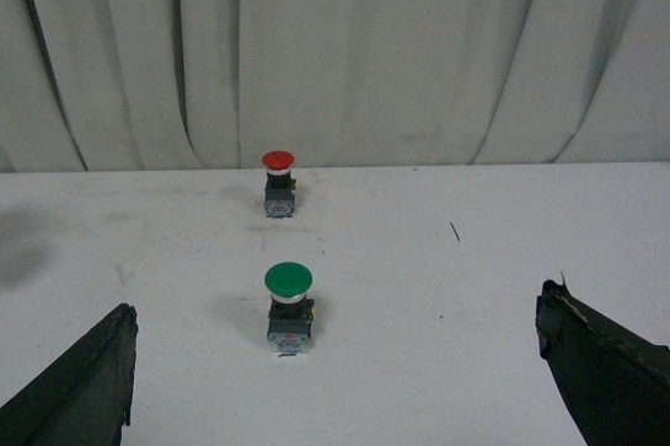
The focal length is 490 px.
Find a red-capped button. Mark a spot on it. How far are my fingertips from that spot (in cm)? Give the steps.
Where the fingertips would meet: pixel (316, 306), depth: about 10.0 cm
Red-capped button: pixel (274, 160), depth: about 56.9 cm
Forward = object depth - fingertip depth = 56.9 - 10.0 = 46.9 cm
Right of the fingertips: about -1.1 cm
Down from the fingertips: about -6.4 cm
Total distance = sqrt(forward^2 + right^2 + down^2) = sqrt(46.9^2 + (-1.1)^2 + (-6.4)^2) = 47.3 cm
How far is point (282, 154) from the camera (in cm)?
57.8
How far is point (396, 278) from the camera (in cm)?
49.7
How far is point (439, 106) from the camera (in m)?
0.632
